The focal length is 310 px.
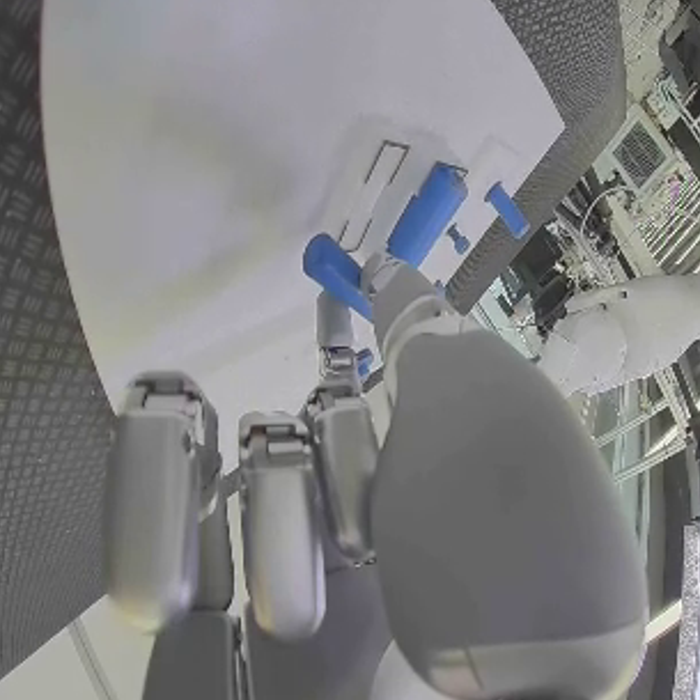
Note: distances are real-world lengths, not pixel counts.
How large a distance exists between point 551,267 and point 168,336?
1895mm

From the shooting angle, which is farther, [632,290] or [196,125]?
[632,290]

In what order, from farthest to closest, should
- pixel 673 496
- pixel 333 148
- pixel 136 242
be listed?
1. pixel 673 496
2. pixel 333 148
3. pixel 136 242

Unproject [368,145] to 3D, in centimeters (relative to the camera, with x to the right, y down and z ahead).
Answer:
(0.6, -7.5, 13.2)

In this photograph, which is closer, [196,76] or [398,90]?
[196,76]

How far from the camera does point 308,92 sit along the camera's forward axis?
0.097 metres

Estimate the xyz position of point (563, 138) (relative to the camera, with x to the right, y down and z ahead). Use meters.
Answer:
(0.233, -0.201, 0.268)

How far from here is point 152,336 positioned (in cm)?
12.7

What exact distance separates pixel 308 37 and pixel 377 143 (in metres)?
0.058

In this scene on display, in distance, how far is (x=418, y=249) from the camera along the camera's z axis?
0.176m

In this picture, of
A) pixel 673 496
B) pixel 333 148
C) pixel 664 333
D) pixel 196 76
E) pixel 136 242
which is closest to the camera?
pixel 196 76

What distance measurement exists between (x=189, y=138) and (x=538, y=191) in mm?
407

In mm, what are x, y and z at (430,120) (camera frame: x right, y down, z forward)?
(38, -97, 142)

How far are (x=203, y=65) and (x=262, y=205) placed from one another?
5.4 centimetres

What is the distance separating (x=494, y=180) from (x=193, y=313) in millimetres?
246

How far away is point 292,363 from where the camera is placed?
24.1cm

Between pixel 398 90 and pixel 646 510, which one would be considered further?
pixel 646 510

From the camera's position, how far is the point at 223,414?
0.731 ft

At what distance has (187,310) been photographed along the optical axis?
0.133 m

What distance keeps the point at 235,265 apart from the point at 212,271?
1.1 centimetres

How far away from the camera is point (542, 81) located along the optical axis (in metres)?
0.169

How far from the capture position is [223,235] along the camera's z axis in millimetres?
119

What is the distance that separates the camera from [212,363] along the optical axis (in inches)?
6.76
